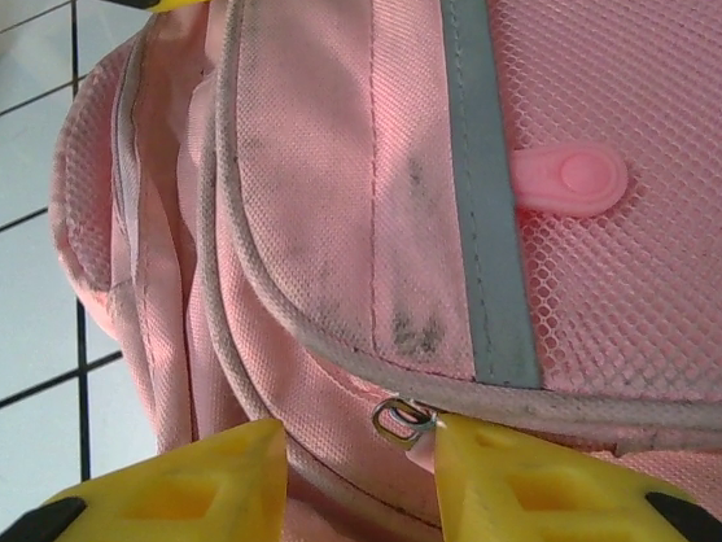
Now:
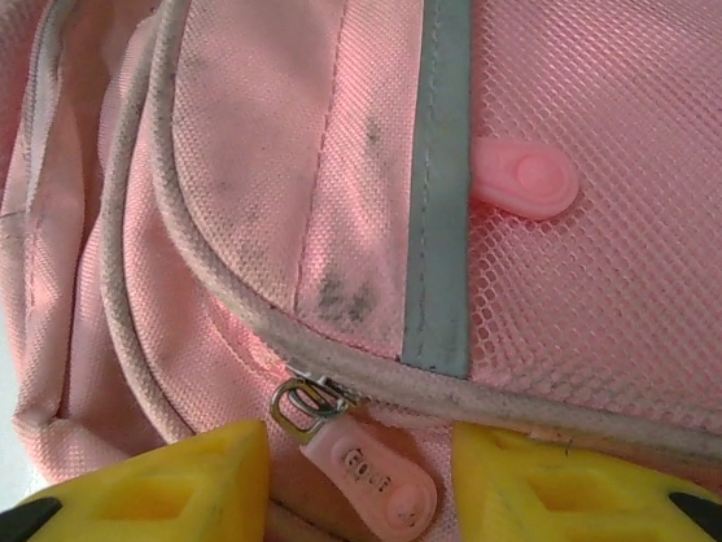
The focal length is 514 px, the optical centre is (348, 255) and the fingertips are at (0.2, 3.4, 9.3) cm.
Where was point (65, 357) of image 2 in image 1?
[189, 404]
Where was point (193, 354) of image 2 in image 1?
[301, 388]
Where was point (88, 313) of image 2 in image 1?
[203, 361]
